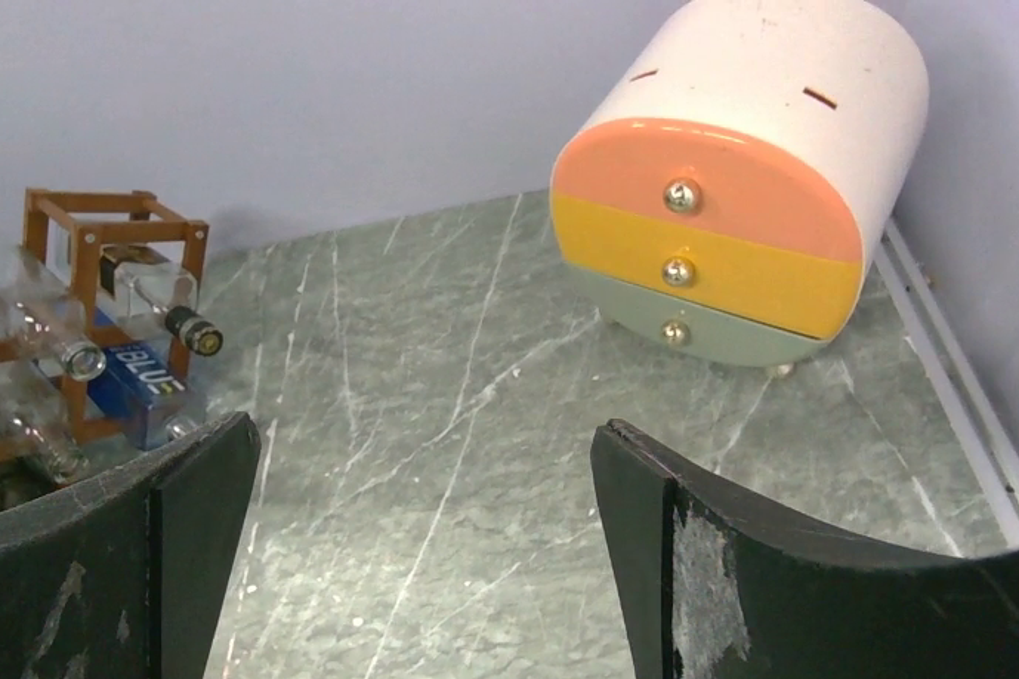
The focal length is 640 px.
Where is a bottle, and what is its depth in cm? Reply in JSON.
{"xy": [153, 287], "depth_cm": 59.4}
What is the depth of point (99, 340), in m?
0.61
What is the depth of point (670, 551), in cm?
9.7
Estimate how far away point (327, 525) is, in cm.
59.3
